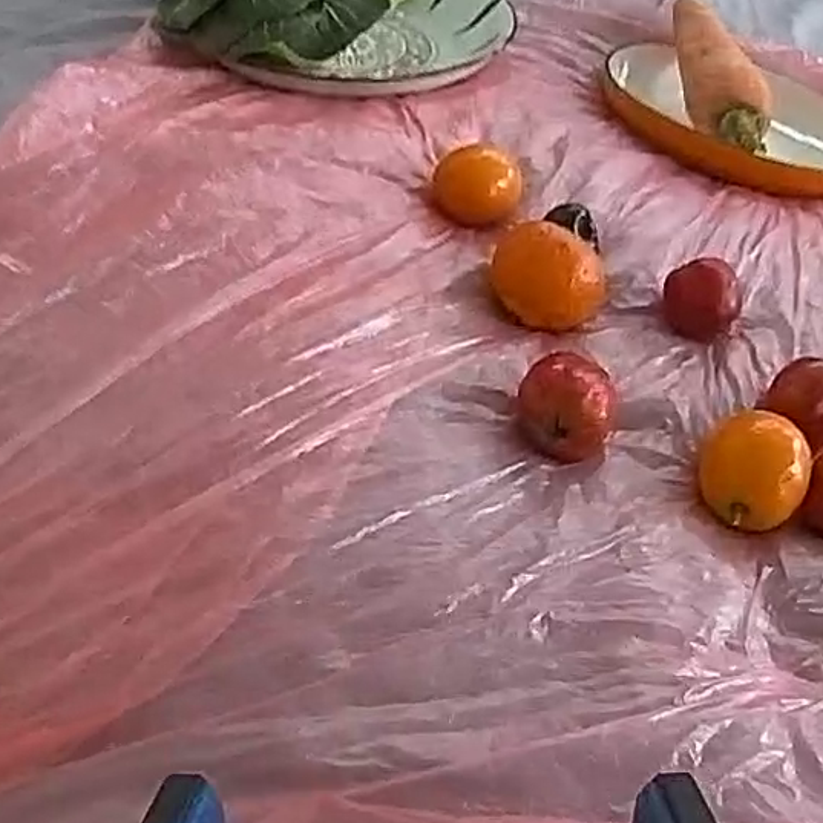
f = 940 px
### Would moving the gripper leftward in the image take it from the carrot at (725, 95) toward the dark fruit at (564, 400)?
yes

### Sliding the carrot at (725, 95) toward the dark fruit at (564, 400)? Push it left or right, as the camera sees it?
left

